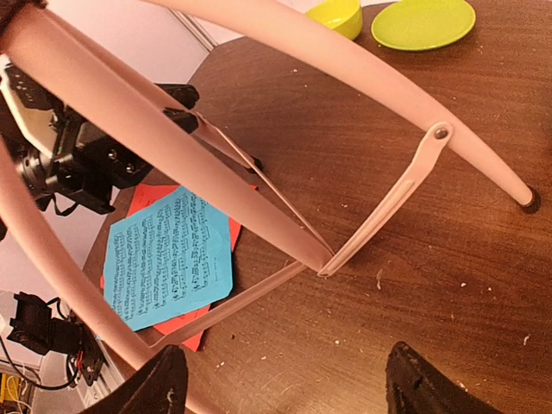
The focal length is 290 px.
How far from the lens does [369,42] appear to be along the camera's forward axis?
370mm

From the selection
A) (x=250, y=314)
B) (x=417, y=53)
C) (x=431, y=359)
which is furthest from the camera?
(x=417, y=53)

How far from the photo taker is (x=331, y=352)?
0.215 meters

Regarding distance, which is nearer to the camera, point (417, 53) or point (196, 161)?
point (196, 161)

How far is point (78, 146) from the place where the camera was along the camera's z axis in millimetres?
154

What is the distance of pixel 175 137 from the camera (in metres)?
0.107

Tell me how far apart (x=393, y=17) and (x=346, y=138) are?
231 mm

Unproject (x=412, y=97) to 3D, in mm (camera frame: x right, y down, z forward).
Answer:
(47, -39, 92)

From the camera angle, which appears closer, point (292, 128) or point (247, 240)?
point (247, 240)

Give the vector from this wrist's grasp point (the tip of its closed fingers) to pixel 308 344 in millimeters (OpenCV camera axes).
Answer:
(22, 64, 137)

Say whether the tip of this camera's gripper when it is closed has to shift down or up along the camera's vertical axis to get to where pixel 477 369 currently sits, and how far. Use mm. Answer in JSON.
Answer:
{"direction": "down", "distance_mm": 61}

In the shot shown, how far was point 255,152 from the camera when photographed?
383 mm

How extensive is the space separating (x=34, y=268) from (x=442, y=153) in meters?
0.792

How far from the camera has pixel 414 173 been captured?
11.8 cm

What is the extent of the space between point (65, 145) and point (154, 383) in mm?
163

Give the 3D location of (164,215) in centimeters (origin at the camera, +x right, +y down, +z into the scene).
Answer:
(-18.1, 1.6, 43.3)

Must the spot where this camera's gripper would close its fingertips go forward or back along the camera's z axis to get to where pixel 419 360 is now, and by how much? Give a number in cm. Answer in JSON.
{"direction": "back", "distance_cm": 2.0}

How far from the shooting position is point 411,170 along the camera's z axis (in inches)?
4.60

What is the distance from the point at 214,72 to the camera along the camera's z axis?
60.0cm

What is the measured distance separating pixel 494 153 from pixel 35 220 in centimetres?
20.6

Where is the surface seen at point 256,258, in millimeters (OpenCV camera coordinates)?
(-25, 56, 302)

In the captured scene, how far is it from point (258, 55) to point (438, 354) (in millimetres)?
561

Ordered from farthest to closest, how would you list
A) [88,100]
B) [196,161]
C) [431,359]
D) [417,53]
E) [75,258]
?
[75,258], [417,53], [431,359], [196,161], [88,100]

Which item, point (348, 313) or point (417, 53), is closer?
point (348, 313)

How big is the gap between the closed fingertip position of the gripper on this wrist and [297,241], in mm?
88

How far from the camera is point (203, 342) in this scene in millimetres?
285

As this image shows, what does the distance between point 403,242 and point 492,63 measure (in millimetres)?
239
